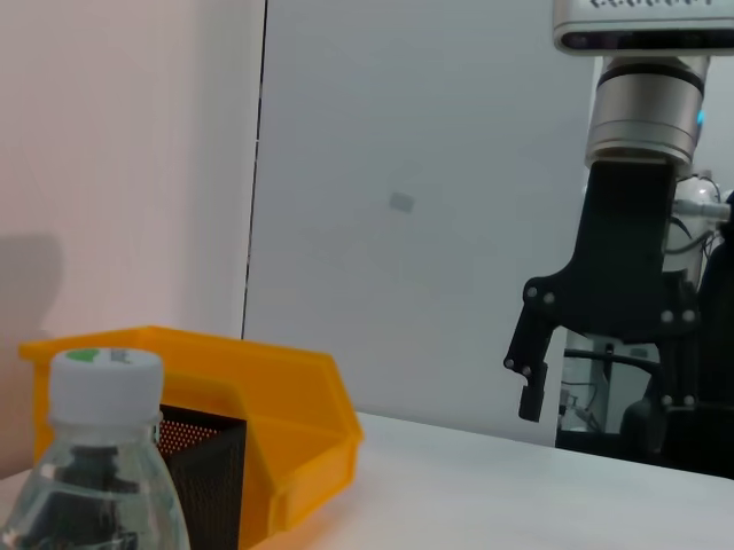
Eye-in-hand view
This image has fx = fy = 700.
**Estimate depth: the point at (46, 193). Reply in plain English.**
The camera is separated from the point at (46, 193) by 58.9 cm.

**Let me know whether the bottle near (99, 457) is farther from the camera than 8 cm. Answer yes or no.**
Yes.

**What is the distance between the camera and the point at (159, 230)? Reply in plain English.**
The z-distance from the camera to the point at (159, 230) is 72.8 cm.

